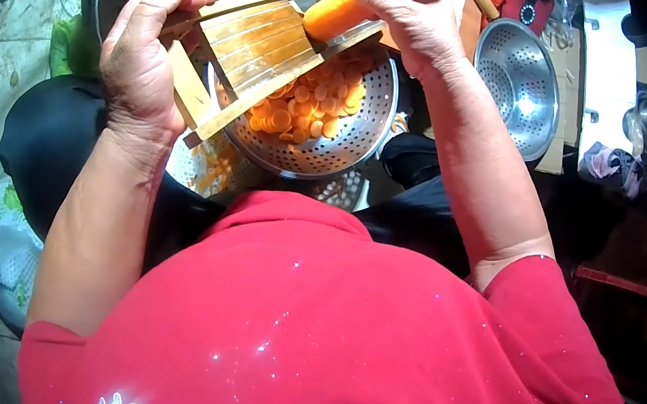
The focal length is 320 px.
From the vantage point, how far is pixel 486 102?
23.9 centimetres

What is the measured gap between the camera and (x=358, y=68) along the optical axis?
1.888 feet

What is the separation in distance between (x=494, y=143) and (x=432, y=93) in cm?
7.3

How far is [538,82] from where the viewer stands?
2.337 ft

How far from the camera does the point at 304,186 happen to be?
78.1cm

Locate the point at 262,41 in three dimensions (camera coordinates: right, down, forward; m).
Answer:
(-0.058, -0.144, 0.256)

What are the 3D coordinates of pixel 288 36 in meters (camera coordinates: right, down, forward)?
(-0.038, -0.166, 0.287)

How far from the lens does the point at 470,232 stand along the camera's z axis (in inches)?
11.45

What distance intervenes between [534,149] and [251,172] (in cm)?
73.0

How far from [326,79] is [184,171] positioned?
1.176 feet

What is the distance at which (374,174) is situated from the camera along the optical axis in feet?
2.760

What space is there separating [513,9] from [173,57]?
0.821 metres

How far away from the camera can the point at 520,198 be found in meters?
0.246

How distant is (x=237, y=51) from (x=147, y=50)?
0.310ft

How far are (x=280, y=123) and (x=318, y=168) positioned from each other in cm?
10.6

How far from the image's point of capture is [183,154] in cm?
61.5

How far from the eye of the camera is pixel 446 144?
0.279 metres

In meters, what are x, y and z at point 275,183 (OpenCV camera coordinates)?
(-0.114, -0.043, 0.743)
